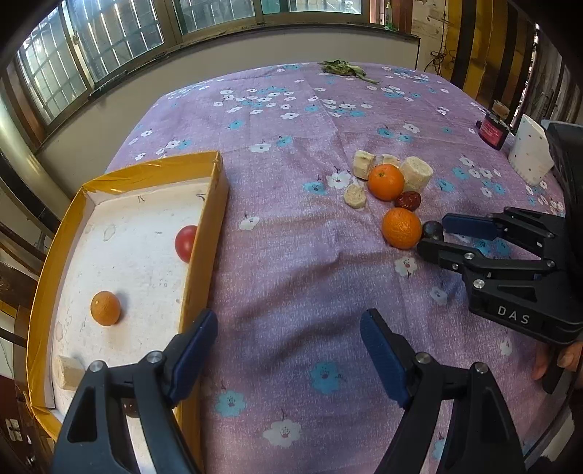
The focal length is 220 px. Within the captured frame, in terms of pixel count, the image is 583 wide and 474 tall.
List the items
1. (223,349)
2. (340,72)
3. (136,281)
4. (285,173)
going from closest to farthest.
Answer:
1. (223,349)
2. (136,281)
3. (285,173)
4. (340,72)

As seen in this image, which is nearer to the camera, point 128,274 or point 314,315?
point 314,315

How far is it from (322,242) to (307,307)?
5.6 centimetres

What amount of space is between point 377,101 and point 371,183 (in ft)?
0.84

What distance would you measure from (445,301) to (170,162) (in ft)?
0.98

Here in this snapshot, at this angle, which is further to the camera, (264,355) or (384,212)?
(384,212)

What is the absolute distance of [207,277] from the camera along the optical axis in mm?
161

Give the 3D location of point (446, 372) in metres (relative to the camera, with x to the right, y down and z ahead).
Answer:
(0.061, 0.047, 0.061)

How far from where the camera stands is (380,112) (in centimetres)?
29.2

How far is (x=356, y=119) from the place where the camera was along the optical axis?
27.8 cm

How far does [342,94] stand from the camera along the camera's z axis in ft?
1.09

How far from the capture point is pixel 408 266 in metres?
0.17

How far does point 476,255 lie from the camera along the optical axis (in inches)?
4.19

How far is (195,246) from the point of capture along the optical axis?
14.6 centimetres

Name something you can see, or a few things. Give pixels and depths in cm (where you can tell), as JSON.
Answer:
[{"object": "pale chunk", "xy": [69, 371]}, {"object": "white dotted cup", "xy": [530, 155]}, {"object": "red tomato", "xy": [186, 243], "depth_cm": 16.6}, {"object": "yellow tray", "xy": [203, 233], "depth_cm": 16.0}, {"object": "small red jar", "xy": [493, 128]}]

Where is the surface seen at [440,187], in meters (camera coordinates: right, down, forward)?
(0.173, -0.073, 0.204)

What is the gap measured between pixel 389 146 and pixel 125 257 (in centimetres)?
33.7

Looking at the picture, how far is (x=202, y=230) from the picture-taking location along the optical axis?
158mm
